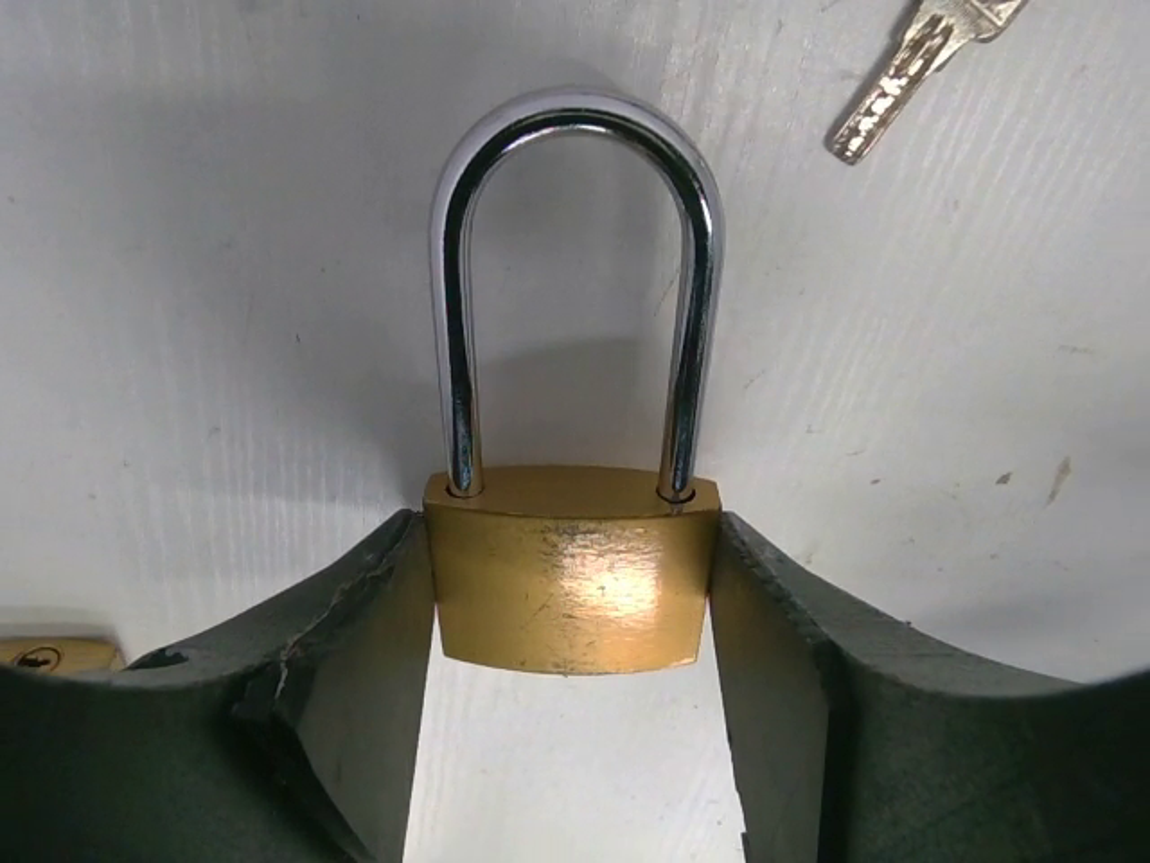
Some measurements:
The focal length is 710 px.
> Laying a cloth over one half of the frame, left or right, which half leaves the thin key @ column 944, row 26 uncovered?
left
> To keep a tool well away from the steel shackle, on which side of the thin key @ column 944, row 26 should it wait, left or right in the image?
right
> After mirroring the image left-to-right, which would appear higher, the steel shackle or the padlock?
the steel shackle
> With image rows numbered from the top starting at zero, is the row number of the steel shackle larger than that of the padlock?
no
